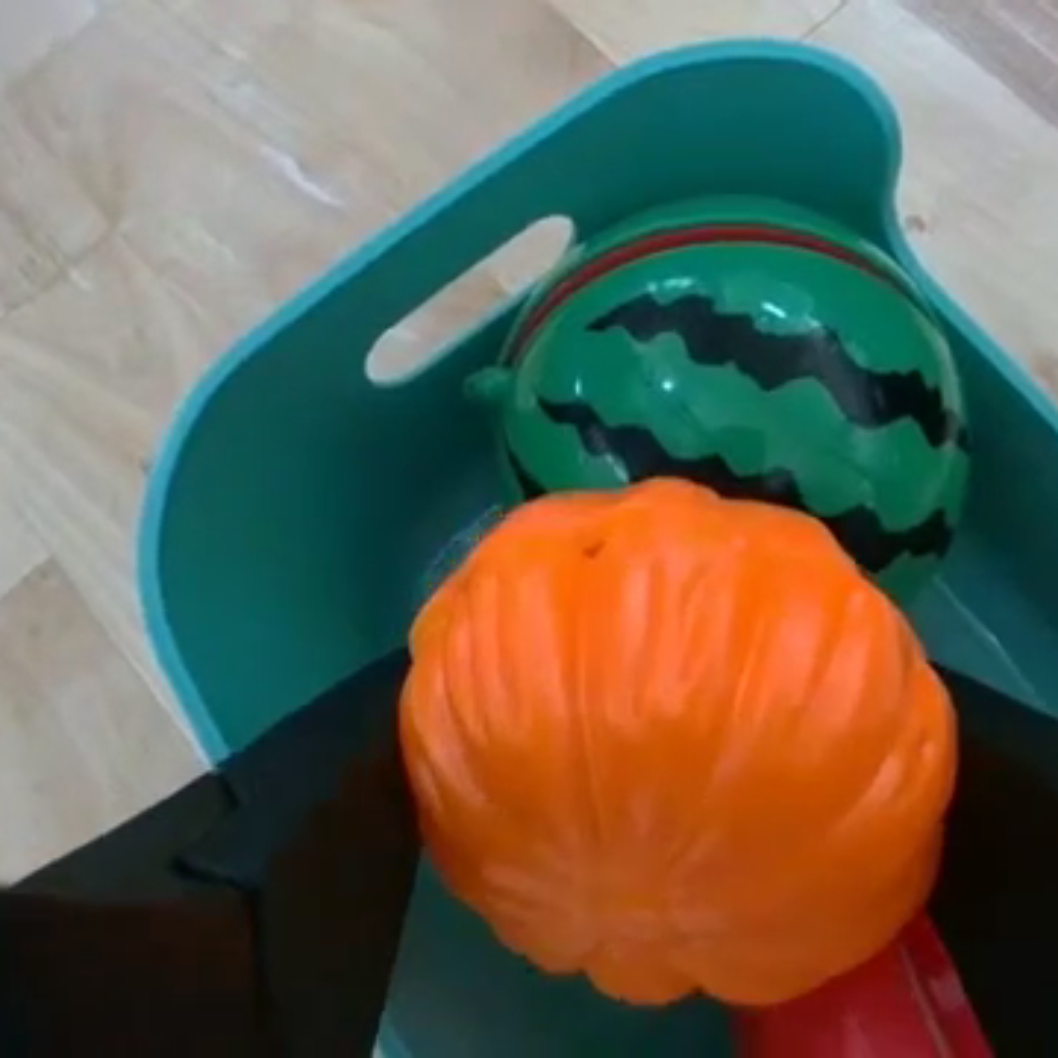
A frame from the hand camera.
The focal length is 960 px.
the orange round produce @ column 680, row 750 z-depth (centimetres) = 7.2
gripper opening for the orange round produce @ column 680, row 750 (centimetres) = 4.6
